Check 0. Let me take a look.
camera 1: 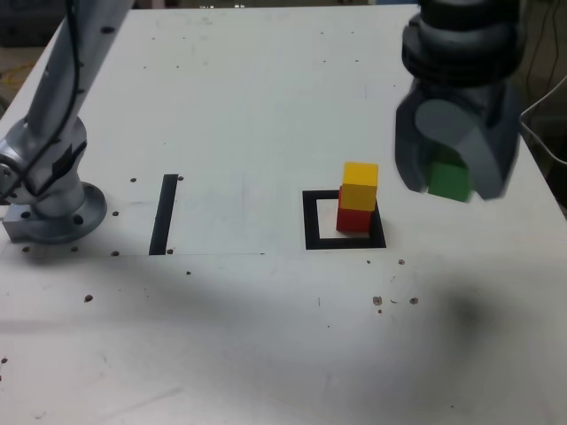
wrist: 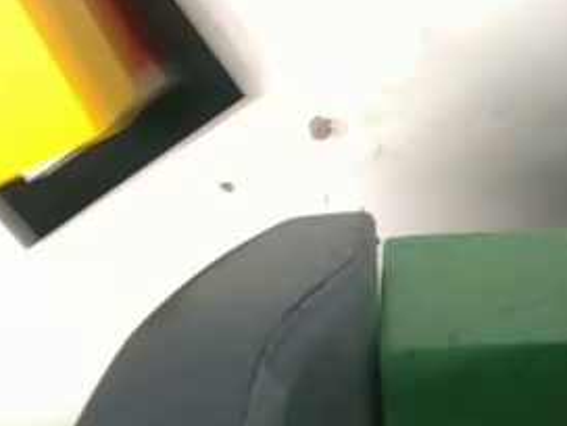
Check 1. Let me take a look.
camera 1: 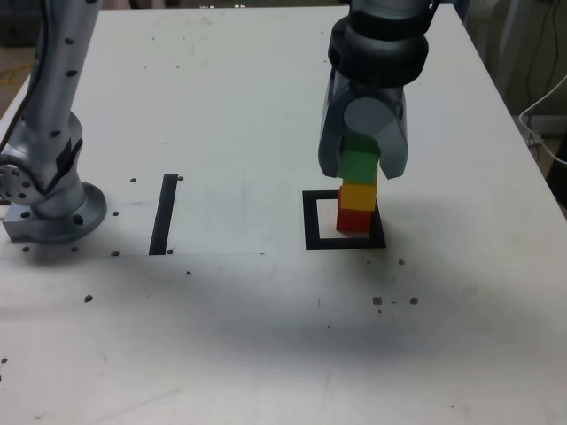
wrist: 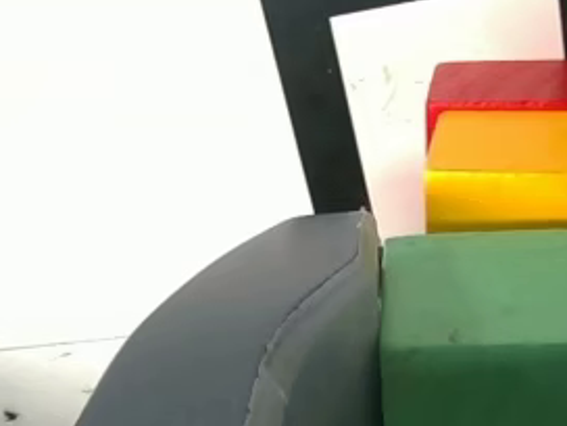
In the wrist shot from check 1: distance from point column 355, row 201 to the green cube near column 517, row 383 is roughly 14.4 centimetres
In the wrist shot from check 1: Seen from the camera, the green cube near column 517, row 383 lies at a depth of 10.8 centimetres.
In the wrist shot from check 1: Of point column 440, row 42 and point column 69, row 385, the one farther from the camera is point column 69, row 385.
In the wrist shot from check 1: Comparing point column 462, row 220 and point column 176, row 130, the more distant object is point column 176, row 130.
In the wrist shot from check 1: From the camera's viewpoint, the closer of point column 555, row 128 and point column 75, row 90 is point column 555, row 128.
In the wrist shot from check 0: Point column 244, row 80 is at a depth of 27.4 centimetres.
